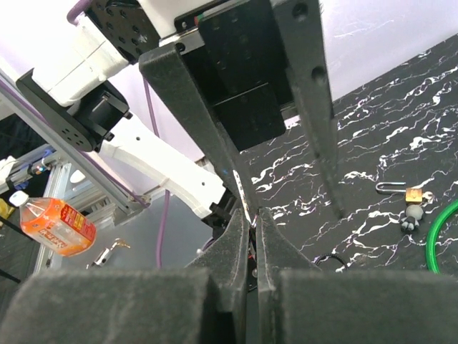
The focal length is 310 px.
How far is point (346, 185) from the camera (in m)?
0.621
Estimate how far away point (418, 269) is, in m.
0.467
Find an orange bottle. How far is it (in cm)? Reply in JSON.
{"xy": [53, 222], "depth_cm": 68.8}
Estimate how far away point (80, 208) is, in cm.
89.6
